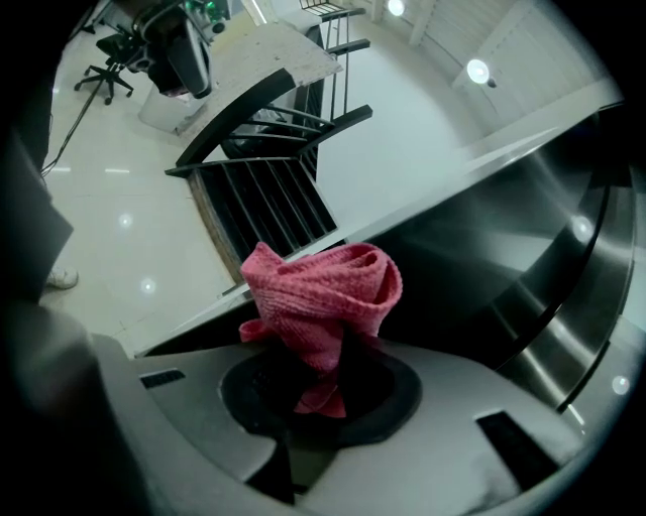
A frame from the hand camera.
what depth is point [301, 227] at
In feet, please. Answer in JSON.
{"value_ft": 5.7}
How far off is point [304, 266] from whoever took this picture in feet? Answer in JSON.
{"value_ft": 0.3}
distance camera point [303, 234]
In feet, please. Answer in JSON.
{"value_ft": 5.7}
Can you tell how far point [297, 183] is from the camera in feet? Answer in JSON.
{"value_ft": 6.1}
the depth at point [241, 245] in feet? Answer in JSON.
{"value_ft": 4.2}
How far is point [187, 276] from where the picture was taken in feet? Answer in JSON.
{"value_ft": 3.0}
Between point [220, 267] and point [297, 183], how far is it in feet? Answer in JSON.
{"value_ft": 4.4}
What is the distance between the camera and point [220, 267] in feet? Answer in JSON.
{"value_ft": 3.9}
